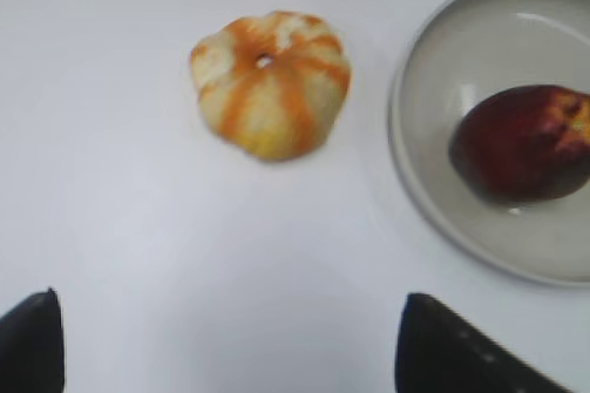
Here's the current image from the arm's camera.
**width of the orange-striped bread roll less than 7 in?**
Yes.

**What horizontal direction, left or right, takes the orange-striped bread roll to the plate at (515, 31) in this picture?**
Right.

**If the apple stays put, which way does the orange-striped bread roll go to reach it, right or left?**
Right.

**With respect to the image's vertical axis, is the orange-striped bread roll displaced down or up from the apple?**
Up.

